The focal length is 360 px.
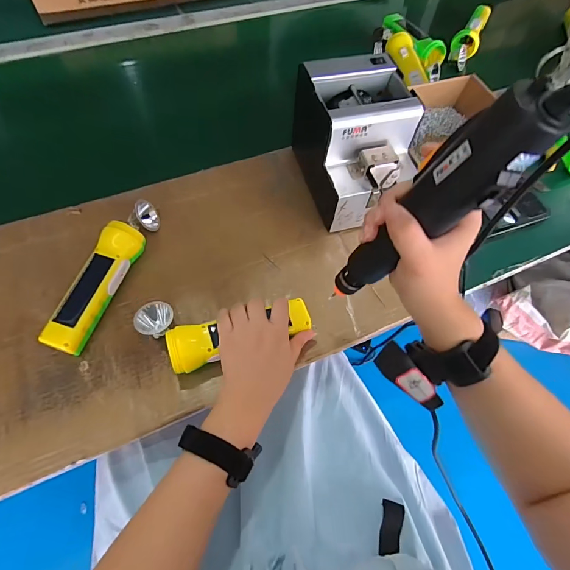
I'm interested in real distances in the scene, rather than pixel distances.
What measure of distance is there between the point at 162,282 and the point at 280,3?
727 mm

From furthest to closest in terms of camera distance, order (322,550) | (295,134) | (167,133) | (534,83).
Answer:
(167,133) > (295,134) > (322,550) > (534,83)

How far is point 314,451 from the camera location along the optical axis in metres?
0.429

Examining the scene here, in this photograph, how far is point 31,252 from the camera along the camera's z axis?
1.556ft

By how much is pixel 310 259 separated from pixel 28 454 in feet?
1.259

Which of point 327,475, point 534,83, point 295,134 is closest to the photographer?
point 534,83

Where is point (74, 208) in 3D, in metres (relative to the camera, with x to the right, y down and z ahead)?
(-0.297, -0.108, 0.514)

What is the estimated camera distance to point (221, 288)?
0.483 metres

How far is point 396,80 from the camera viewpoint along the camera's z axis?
484 millimetres

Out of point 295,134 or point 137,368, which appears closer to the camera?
point 137,368

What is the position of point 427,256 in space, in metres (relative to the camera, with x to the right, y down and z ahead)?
(0.099, -0.020, 0.253)

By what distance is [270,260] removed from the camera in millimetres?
502

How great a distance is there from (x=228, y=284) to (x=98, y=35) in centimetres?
63.1

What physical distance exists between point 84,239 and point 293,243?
286 millimetres

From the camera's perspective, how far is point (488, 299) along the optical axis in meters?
1.180

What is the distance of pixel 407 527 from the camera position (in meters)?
0.397

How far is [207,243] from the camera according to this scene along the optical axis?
20.24 inches

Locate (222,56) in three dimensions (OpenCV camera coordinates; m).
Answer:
(-0.163, -0.596, 0.951)

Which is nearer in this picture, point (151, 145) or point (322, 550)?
point (322, 550)

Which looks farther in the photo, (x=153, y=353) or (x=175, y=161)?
(x=175, y=161)

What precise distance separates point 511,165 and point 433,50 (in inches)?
25.76

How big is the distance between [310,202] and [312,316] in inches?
7.23

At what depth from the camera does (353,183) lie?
471 mm
